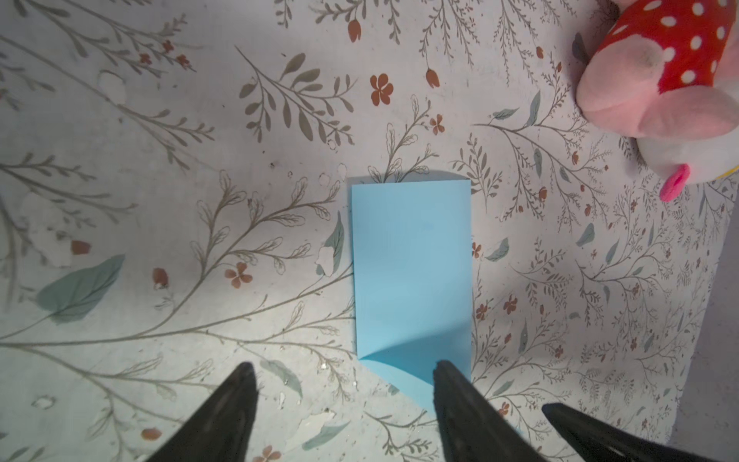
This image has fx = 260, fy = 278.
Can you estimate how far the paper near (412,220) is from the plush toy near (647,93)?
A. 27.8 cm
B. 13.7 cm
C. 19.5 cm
C.
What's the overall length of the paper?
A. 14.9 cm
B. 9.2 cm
A.
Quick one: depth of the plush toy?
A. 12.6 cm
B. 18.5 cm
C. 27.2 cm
B.
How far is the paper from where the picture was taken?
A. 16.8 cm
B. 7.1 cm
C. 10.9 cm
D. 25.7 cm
A.
